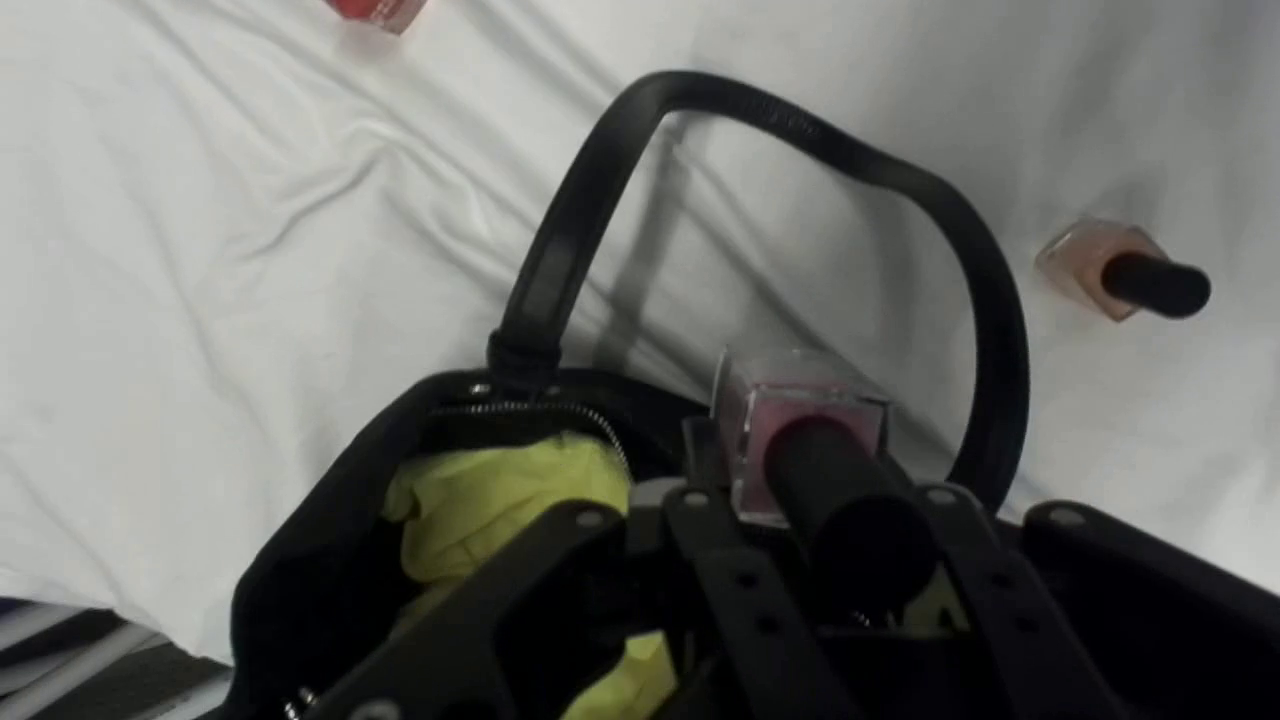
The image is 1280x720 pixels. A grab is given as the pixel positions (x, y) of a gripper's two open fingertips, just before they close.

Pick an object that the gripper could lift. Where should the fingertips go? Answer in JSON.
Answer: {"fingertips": [[1104, 333], [1162, 223]]}

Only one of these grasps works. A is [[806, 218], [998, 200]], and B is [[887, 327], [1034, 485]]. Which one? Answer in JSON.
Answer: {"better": "B", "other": "slips"}

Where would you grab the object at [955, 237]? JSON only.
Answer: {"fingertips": [[922, 308], [1049, 293]]}

